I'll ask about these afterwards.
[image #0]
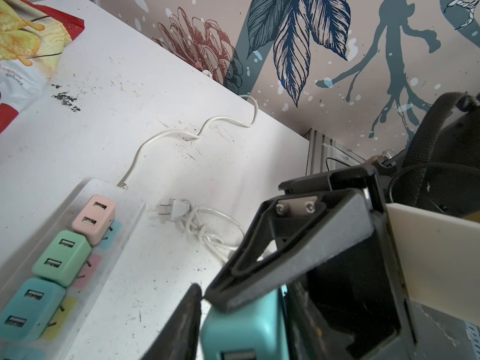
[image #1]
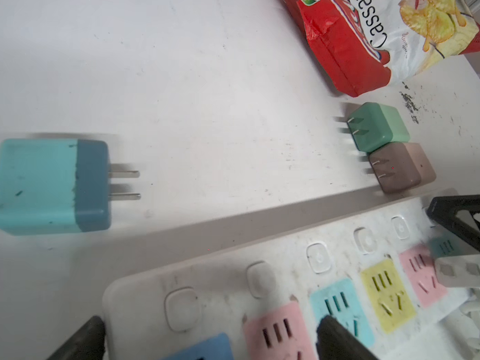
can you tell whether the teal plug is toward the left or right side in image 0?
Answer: Left
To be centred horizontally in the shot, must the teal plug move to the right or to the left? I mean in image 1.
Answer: Left
